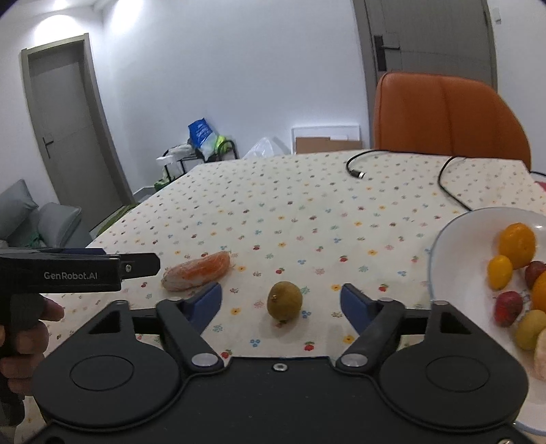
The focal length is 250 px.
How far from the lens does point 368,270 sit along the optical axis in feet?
0.66

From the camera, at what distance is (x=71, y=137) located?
69.17 inches

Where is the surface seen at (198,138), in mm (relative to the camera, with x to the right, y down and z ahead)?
(-592, -635, 1716)

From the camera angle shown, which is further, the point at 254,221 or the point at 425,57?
the point at 425,57

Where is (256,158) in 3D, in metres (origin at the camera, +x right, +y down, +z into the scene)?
(-0.050, -0.138, 0.512)

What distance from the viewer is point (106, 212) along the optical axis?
2.29 meters

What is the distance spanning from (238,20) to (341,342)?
74.74 inches

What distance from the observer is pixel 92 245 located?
32.3 centimetres

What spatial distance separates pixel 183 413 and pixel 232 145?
1.97 meters

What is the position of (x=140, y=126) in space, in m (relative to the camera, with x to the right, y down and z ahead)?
(-1.368, -0.981, 2.097)

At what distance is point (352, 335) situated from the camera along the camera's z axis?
0.501 feet

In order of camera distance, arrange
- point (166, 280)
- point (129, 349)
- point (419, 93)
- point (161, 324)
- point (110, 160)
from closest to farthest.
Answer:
1. point (129, 349)
2. point (161, 324)
3. point (166, 280)
4. point (419, 93)
5. point (110, 160)

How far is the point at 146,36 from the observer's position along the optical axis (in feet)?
5.00

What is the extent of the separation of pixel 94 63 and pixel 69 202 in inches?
57.07

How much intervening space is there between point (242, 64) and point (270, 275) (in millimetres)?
1743

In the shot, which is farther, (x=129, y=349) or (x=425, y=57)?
(x=425, y=57)

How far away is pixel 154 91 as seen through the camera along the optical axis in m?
1.82

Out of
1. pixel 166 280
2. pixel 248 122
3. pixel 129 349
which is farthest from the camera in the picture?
pixel 248 122

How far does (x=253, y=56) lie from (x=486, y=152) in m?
1.53

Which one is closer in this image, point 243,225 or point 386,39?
point 243,225

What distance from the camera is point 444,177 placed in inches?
12.41

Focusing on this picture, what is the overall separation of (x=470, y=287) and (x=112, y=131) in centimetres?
292.4

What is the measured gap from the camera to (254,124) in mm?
1735
